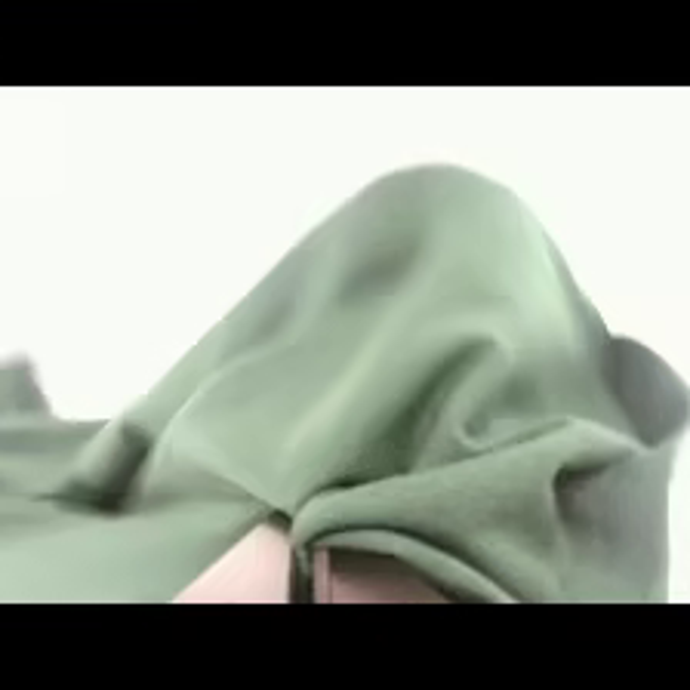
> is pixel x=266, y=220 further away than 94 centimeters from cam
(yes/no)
No
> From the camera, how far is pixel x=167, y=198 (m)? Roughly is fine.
~0.50 meters
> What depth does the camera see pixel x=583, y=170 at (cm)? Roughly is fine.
~37 centimeters
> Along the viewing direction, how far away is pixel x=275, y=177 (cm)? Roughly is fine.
~45 centimeters
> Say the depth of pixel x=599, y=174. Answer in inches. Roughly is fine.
~14 inches
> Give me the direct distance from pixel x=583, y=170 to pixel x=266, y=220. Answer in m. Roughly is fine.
~0.19 meters
